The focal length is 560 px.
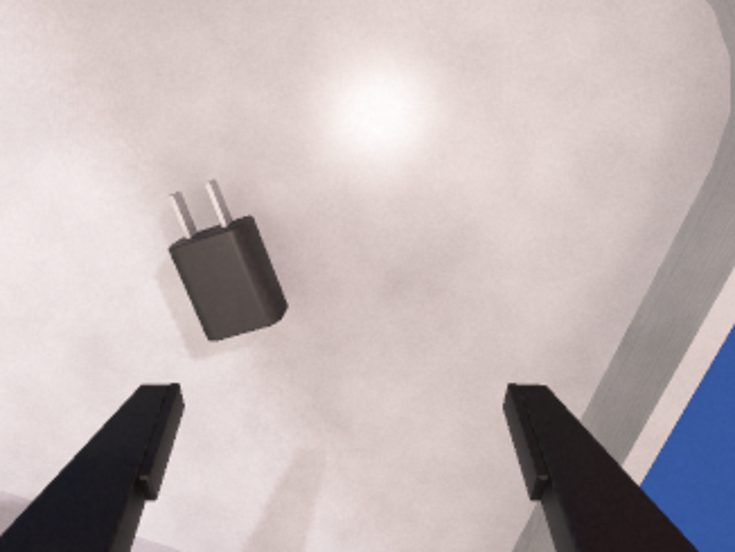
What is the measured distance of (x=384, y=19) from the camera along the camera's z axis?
0.526ft

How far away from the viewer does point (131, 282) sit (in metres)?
0.195

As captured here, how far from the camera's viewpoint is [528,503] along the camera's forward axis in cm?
21.4

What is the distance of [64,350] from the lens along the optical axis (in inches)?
8.11

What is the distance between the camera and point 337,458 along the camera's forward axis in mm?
213

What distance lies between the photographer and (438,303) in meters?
0.189

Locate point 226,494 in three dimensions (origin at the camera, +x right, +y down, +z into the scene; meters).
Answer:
(-0.056, 0.085, 0.223)

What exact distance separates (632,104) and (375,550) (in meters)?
0.186

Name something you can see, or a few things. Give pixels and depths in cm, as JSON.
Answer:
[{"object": "tray", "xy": [350, 86], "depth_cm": 16.7}, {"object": "plug", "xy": [226, 271], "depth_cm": 17.2}]

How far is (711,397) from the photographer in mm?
197

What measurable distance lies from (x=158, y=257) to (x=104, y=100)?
0.054m

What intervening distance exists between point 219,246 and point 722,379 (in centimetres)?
17.2

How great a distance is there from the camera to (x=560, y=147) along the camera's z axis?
170 millimetres

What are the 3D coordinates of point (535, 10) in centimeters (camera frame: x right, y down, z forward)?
(4.8, -7.6, 15.7)
